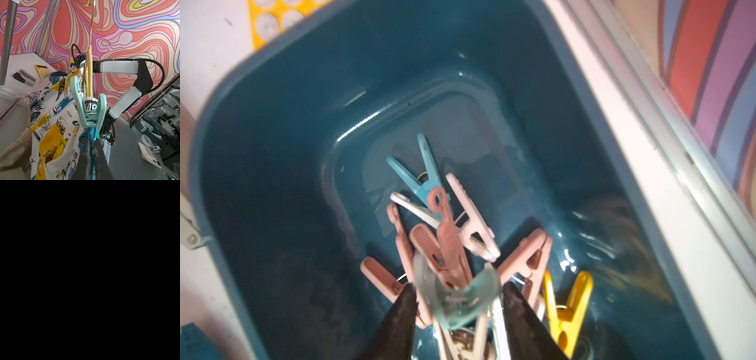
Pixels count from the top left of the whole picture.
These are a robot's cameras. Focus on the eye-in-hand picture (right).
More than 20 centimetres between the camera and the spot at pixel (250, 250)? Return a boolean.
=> false
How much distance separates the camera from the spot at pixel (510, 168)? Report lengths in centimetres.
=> 13.8 centimetres
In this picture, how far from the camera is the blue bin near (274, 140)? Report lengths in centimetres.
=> 11.1 centimetres
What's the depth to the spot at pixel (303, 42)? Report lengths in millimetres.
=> 89 millimetres
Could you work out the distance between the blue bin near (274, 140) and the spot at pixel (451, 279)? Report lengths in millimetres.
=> 123 millimetres
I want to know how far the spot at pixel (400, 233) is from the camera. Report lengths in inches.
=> 5.4 inches
